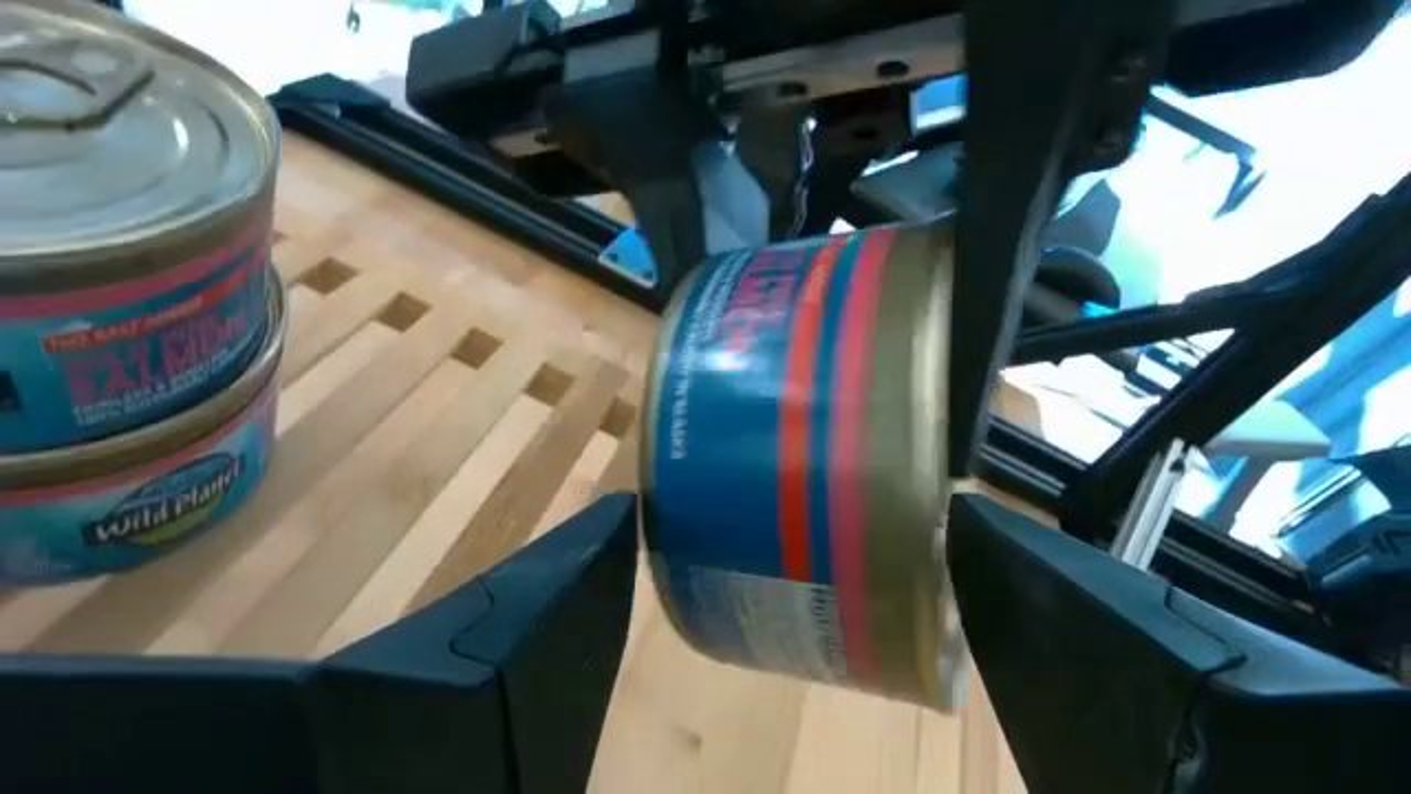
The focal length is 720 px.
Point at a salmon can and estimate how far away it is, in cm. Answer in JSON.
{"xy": [796, 486], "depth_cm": 10.0}
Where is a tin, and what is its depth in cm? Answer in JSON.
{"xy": [111, 499], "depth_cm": 13.4}
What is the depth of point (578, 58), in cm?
14.1
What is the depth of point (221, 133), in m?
0.131
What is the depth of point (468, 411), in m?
0.204
